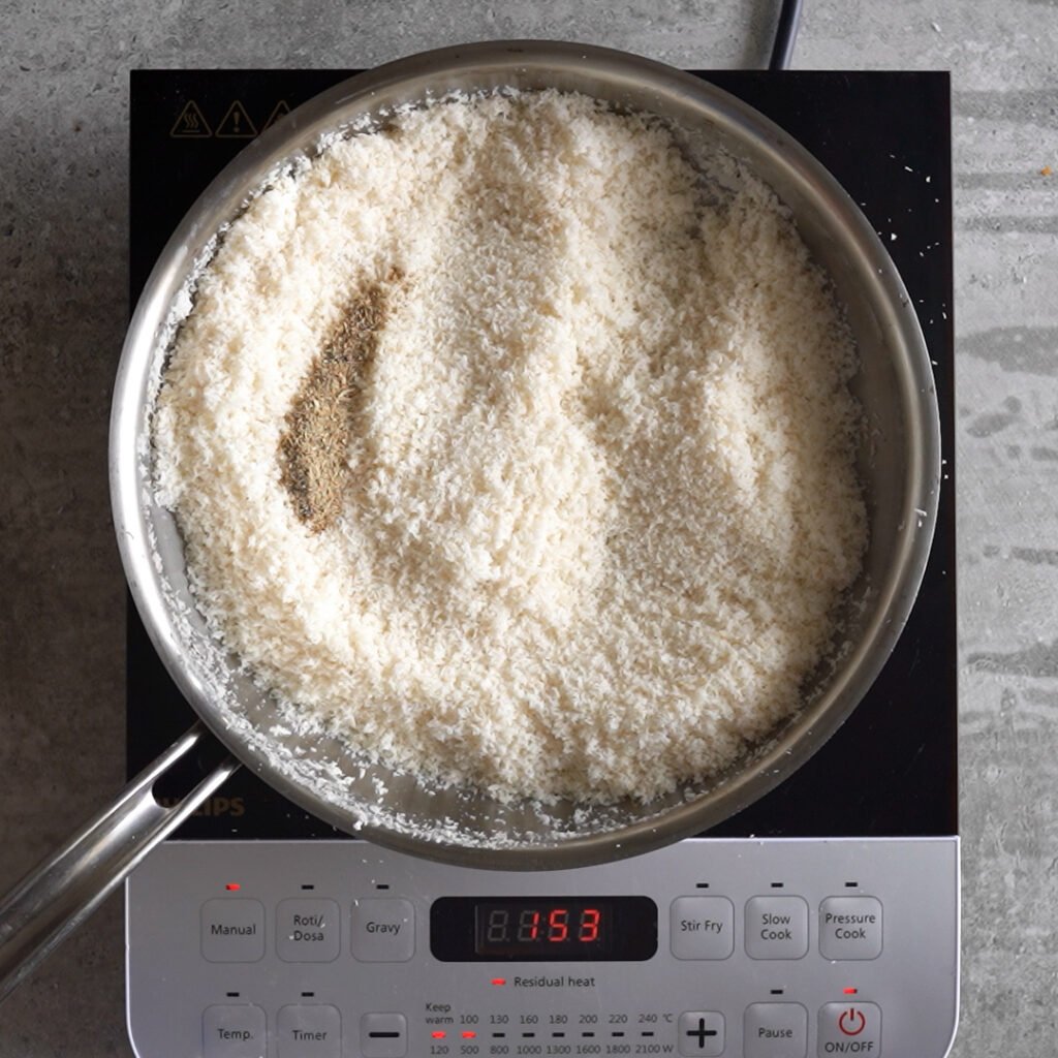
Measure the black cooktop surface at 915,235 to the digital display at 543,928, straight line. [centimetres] 26.8 centimetres
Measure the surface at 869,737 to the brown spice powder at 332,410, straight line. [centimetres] 21.3 centimetres
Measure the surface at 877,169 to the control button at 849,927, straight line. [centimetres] 25.8 centimetres
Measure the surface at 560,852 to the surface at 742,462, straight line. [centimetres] 13.5 centimetres
